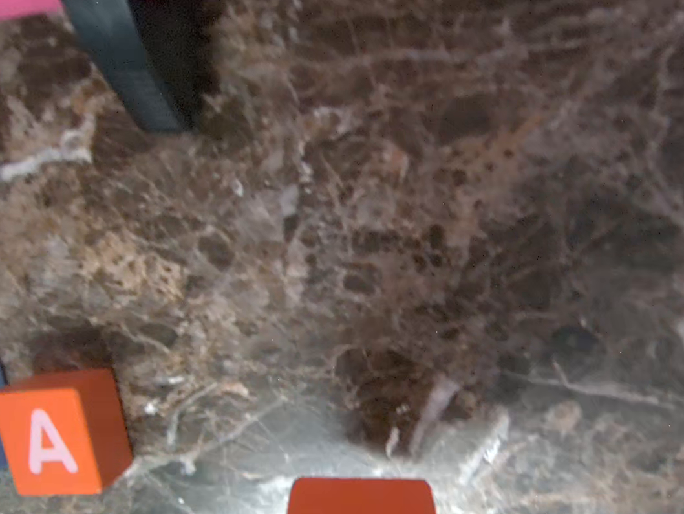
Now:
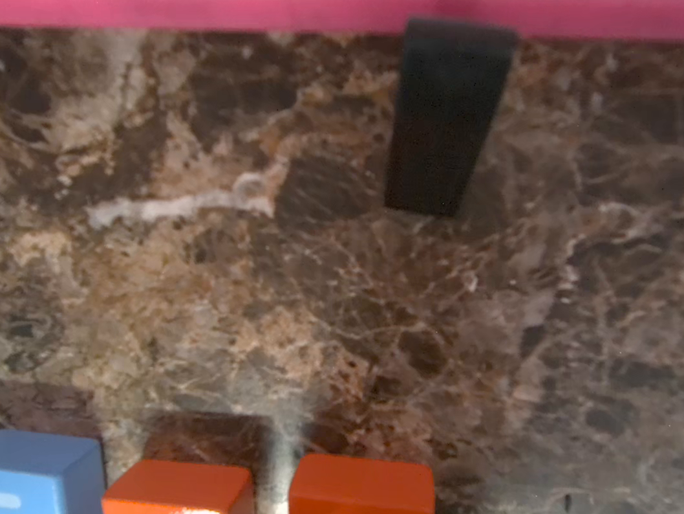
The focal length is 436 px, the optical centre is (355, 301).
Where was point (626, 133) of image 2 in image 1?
[319, 53]
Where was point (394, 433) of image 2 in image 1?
[209, 321]
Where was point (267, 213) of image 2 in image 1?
[87, 159]
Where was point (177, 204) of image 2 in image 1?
[25, 164]
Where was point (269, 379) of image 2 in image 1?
[112, 291]
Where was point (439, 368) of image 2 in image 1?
[230, 261]
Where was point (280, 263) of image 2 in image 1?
[103, 197]
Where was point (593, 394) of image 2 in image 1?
[344, 263]
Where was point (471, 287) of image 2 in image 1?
[239, 191]
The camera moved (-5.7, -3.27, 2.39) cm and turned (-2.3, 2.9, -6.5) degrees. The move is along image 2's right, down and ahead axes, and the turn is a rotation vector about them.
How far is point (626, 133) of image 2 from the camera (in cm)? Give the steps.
Same point in image 1: (319, 53)
Lens distortion: small, but non-square pixels can throw off triangulation
Depth ≈ 8.0 cm
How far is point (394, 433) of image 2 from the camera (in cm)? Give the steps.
Same point in image 1: (209, 321)
Lens distortion: small, but non-square pixels can throw off triangulation
Depth ≈ 9.9 cm
